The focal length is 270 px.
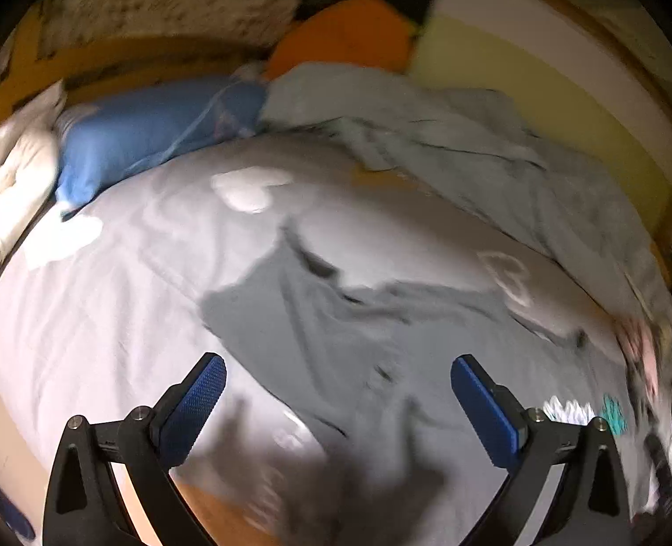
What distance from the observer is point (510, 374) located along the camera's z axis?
0.716ft

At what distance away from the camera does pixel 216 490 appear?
106 millimetres

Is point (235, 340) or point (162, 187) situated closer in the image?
point (235, 340)

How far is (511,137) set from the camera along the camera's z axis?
63.8 cm

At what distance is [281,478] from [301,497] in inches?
0.67

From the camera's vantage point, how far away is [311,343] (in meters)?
0.195

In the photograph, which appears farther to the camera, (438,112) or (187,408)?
(438,112)

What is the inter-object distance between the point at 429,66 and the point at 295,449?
1107 mm

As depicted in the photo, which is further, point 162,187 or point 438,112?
point 438,112

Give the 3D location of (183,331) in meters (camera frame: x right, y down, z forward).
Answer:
(-0.113, 0.043, 0.175)

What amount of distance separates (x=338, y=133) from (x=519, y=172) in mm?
415

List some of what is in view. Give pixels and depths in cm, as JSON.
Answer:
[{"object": "light grey sheet", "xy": [117, 292], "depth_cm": 17.4}, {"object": "blue pillow", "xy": [152, 133], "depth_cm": 30.0}]

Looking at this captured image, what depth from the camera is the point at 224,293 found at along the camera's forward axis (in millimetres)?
209

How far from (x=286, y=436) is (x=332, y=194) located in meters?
0.319

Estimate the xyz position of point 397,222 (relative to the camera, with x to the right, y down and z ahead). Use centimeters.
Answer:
(8.8, -7.2, 37.4)

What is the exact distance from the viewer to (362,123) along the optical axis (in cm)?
51.1

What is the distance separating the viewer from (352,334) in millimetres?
207

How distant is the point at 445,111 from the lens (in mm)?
536
